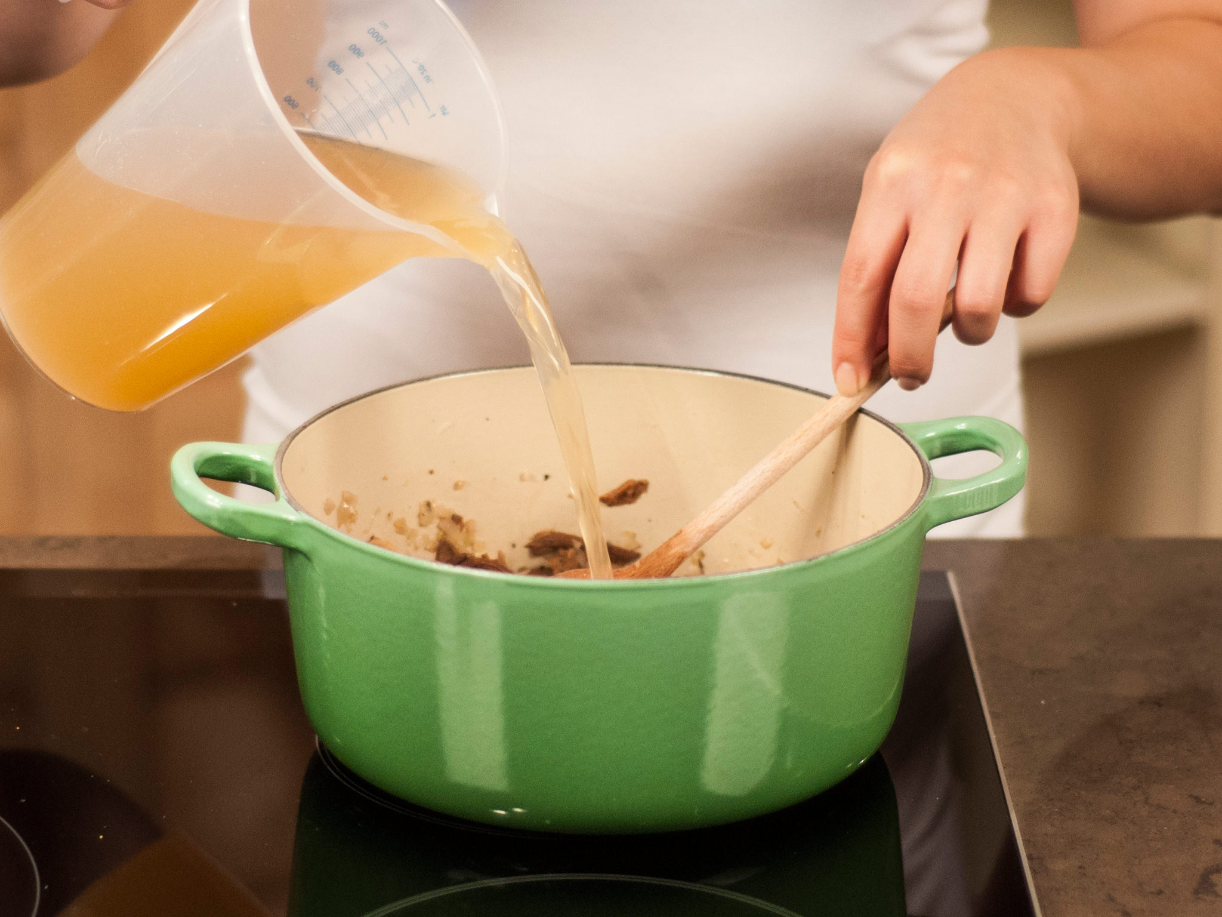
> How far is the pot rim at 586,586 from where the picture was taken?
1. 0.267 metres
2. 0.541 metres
2
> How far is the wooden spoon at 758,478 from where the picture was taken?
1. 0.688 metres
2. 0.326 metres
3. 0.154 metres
1
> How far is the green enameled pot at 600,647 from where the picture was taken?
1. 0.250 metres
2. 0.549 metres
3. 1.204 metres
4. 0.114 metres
2
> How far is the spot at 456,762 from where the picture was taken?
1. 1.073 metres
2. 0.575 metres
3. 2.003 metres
2
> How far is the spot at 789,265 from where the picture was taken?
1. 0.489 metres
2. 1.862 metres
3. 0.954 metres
3
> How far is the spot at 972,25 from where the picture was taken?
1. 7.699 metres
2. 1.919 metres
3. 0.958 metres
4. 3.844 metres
3
